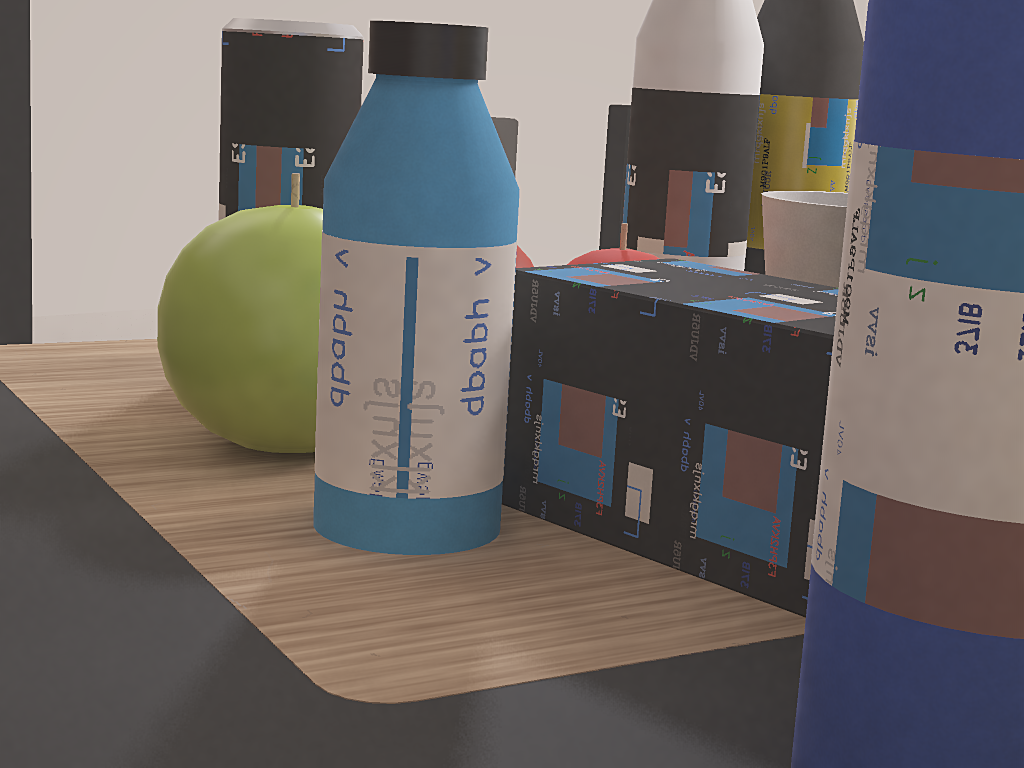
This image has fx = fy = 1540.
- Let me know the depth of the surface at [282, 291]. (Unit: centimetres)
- The camera is 44.6 cm from the surface at [282, 291].
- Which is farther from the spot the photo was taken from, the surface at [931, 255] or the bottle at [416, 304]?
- It would be the bottle at [416, 304].
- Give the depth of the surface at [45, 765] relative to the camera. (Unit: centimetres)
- Approximately 27.0 cm.
